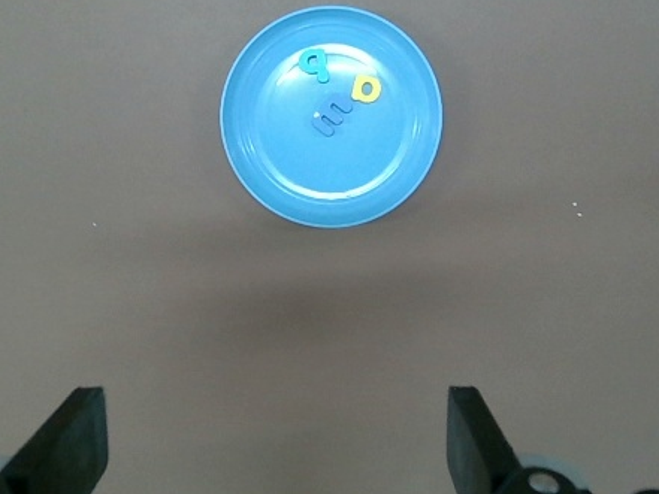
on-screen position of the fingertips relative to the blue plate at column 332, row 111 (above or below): below
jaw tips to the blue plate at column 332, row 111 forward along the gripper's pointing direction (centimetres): 37.7
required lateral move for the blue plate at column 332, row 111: right
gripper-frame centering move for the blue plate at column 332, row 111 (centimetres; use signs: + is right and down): (2.5, -9.4)
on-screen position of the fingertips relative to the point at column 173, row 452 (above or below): above
